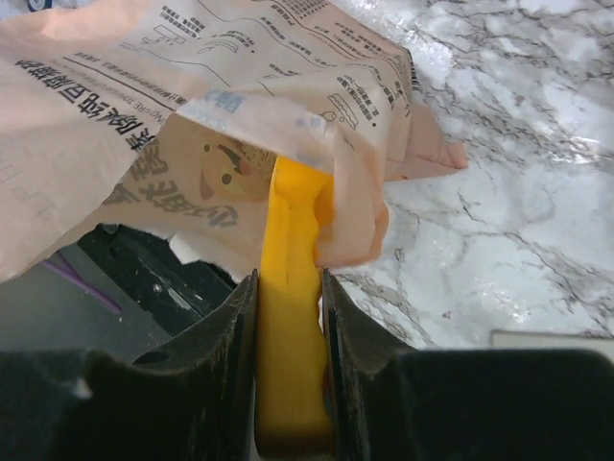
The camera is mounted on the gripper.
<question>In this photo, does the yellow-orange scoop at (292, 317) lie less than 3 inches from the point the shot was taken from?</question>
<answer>no</answer>
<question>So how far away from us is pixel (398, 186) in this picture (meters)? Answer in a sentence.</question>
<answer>Pixel (398, 186) sits 0.322 meters from the camera.</answer>
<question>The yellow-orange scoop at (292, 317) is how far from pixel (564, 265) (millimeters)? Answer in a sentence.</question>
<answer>The vector from pixel (564, 265) to the yellow-orange scoop at (292, 317) has a length of 264 millimeters.</answer>
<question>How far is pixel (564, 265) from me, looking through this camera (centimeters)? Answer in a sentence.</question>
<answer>Along the camera's viewing axis, pixel (564, 265) is 28.9 centimeters out.</answer>
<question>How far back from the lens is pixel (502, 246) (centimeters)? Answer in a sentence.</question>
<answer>Pixel (502, 246) lies at roughly 30.3 centimeters from the camera.</answer>
